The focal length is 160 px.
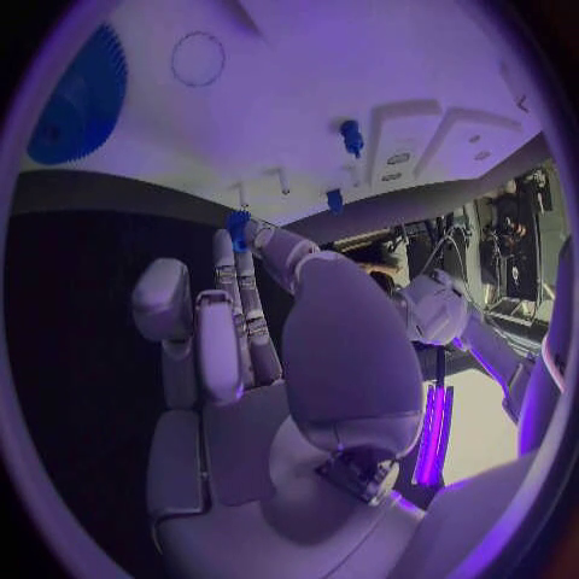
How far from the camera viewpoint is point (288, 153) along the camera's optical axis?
0.116 metres

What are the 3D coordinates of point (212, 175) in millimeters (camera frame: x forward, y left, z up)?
(116, 59, 76)

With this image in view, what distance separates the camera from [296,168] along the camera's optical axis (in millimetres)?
138

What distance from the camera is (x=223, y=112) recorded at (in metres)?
0.067

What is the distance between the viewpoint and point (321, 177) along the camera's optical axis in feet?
0.526

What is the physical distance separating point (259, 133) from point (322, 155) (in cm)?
6.2

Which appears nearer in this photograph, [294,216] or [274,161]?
[274,161]

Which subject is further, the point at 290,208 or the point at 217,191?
the point at 290,208

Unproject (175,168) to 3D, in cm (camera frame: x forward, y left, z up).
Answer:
(9.1, 7.9, 7.1)

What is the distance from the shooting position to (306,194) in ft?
0.639

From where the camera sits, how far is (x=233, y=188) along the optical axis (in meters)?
0.144

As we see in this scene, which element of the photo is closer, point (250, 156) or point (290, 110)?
point (290, 110)

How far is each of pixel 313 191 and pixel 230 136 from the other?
0.415 feet

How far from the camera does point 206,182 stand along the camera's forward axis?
4.78 inches

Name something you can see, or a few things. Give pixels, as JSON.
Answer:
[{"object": "small blue peg", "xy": [238, 227]}]

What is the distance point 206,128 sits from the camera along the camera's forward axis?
0.073 m

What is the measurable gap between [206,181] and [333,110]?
10.8 centimetres
